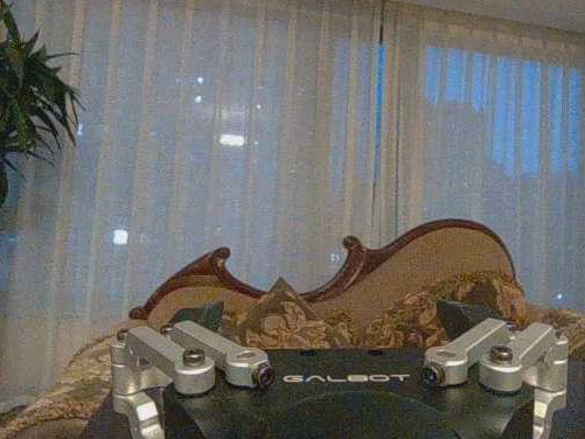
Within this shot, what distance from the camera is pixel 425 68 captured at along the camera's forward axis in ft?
9.22

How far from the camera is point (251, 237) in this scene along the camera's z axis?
2.62 metres

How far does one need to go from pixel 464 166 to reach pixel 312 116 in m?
1.01

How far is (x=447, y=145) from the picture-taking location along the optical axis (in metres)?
2.82

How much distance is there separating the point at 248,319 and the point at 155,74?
5.120 feet

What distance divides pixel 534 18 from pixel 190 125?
2.06m

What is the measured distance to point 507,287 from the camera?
6.123 ft

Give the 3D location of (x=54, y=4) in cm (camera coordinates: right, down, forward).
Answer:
(-126.1, -114.2, 242.0)

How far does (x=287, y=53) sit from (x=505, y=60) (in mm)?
1445

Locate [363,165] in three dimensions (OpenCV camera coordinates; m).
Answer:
(0.422, -0.322, 2.706)

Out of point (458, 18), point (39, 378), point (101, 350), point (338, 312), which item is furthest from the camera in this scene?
point (458, 18)

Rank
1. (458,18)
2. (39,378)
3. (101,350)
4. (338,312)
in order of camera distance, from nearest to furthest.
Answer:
1. (101,350)
2. (338,312)
3. (39,378)
4. (458,18)

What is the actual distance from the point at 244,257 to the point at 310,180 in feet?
1.90

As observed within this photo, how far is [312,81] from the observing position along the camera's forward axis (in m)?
2.65

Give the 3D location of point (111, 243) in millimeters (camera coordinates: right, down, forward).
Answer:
(-962, 126, 2480)

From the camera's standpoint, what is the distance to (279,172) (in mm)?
2643

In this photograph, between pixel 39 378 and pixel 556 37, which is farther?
pixel 556 37

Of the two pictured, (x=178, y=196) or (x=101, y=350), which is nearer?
(x=101, y=350)

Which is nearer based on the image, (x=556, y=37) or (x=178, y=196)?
(x=178, y=196)

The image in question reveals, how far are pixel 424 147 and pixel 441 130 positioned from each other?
0.17m

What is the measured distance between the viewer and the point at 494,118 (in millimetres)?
2885

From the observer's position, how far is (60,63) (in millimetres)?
2352

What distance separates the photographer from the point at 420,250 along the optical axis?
206.6 centimetres
